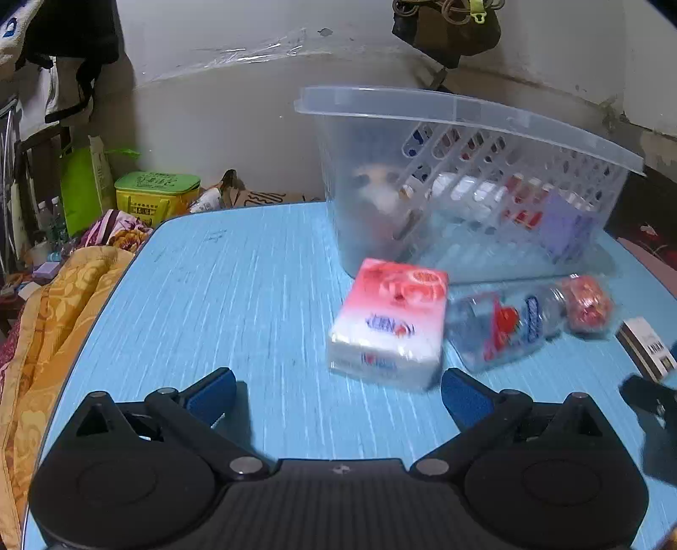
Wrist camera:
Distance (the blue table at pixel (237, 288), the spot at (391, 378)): 0.126 m
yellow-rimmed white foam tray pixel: not visible
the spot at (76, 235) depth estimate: 0.700 m
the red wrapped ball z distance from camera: 0.159 m
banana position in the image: not found
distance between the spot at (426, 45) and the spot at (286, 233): 0.654 m
